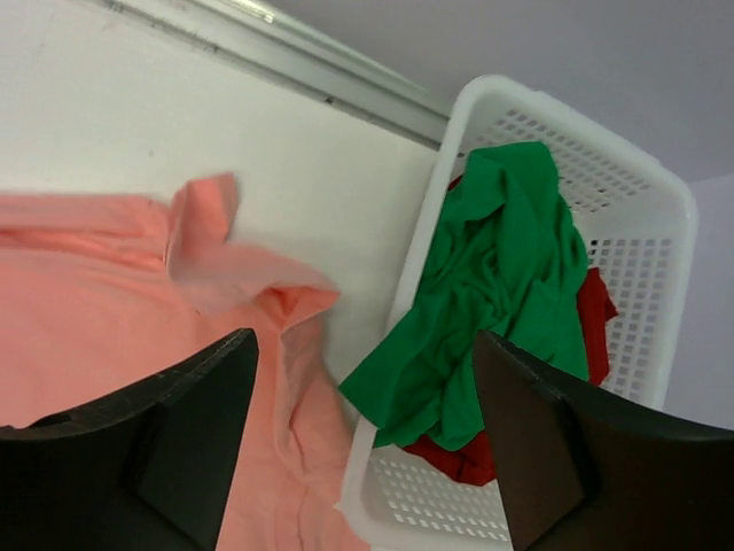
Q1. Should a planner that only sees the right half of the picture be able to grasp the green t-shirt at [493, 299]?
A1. Yes

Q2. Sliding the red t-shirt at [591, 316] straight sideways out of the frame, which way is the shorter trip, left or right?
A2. Right

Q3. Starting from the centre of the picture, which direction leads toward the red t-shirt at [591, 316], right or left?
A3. Right

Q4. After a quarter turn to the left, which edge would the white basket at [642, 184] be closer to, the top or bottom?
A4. Top

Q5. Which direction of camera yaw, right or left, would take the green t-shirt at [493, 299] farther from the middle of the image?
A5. Left

